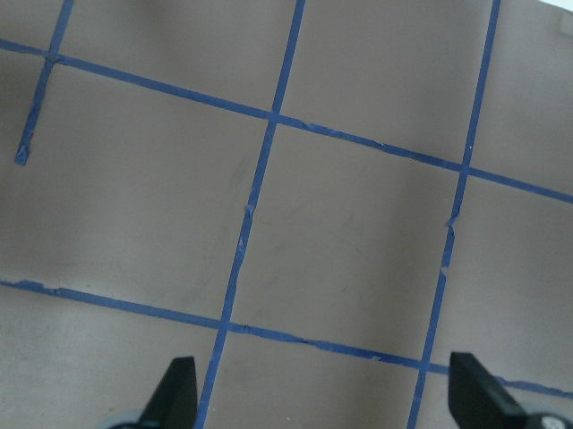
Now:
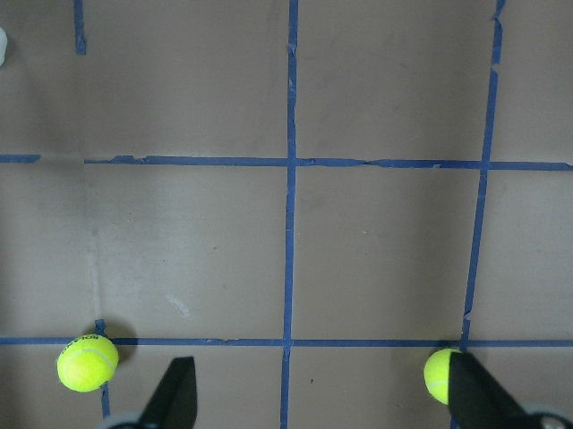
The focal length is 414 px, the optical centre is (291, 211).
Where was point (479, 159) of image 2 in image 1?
[419, 358]
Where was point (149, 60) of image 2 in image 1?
[95, 187]
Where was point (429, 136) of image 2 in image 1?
[372, 325]
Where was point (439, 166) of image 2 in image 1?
[378, 359]
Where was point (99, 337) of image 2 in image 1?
out of view
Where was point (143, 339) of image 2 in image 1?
out of view
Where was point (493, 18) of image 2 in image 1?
[447, 224]
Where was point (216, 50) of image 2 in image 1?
[170, 193]
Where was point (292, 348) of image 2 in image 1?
out of view
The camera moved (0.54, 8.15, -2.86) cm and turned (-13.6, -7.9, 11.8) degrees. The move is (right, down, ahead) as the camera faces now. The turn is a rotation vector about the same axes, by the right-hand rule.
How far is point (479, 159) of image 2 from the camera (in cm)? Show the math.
Same point in image 1: (419, 358)
Lens distortion: small
Without the rotation = (419, 358) rotated by (13.6, 7.9, -11.8) degrees = (495, 225)
Disparity in y = 225 - 159 = 66 px
Pixels from centre = 225 - 211 = 14 px
Depth = (focal length * move down - pixels from centre * move ahead) / disparity = (414 * 8.15 - 14 * (-2.86)) / 66 = (3374.1 - (-40.04)) / 66 = 3414.14 / 66 = 51.7 cm
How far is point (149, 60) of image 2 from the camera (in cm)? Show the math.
Same point in image 1: (95, 187)
Lens distortion: small
Without the rotation = (95, 187) rotated by (13.6, 7.9, -11.8) degrees = (145, 125)
Disparity in y = 125 - 60 = 65 px
Pixels from centre = 125 - 211 = -86 px
Depth = (focal length * move down - pixels from centre * move ahead) / disparity = (414 * 8.15 - (-86) * (-2.86)) / 65 = (3374.1 - 245.96) / 65 = 3128.14 / 65 = 48.1 cm
